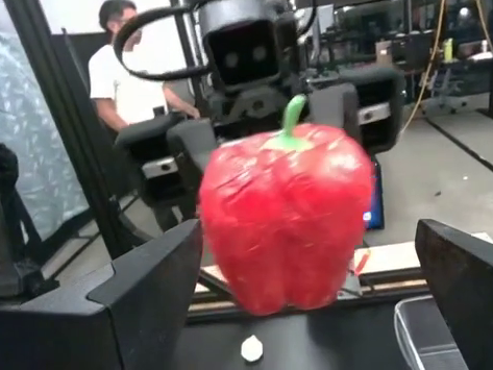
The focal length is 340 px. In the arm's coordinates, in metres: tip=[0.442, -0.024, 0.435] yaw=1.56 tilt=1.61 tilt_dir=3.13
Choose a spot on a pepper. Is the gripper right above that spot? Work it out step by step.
Pepper: at (287, 220)
Spot straight below the gripper: (318, 239)
Error right in the image ~ -0.009 m
Error up in the image ~ 0.002 m
Image right, in the arm's axes = (cos(yaw), sin(yaw)) = (cos(1.56), sin(1.56)) = (0.011, 1.000)
Image up, in the arm's axes = (-sin(yaw), cos(yaw)) = (-1.000, 0.011)
Move = error right * image right + error up * image up = -0.009 * (0.011, 1.000) + 0.002 * (-1.000, 0.011) = (-0.002, -0.009) m
Target = tip + move = (0.442, -0.024) + (-0.002, -0.009) = (0.440, -0.033) m
Distance to move = sqrt((-0.002)**2 + (-0.009)**2) = 0.009 m
Lined up (within 0.02 m)? 0.009 < 0.02, so yes
